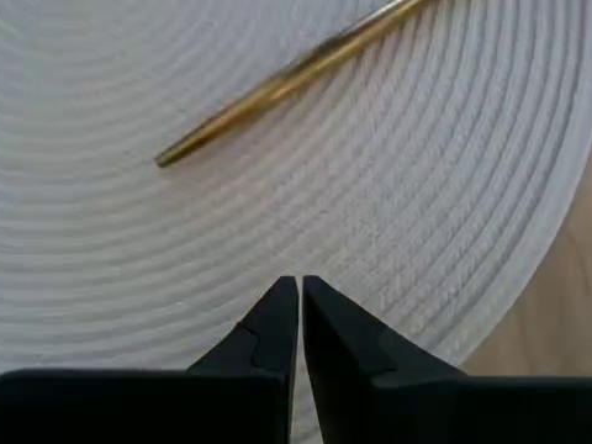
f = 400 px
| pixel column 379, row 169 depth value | 4.8 inches |
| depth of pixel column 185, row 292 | 4.5 inches |
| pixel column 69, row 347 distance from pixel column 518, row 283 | 5.2 inches |
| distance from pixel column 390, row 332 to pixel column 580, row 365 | 3.2 inches |
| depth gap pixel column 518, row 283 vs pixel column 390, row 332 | 1.8 inches |
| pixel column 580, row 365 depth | 4.7 inches |
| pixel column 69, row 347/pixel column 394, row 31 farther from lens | pixel column 394, row 31 |
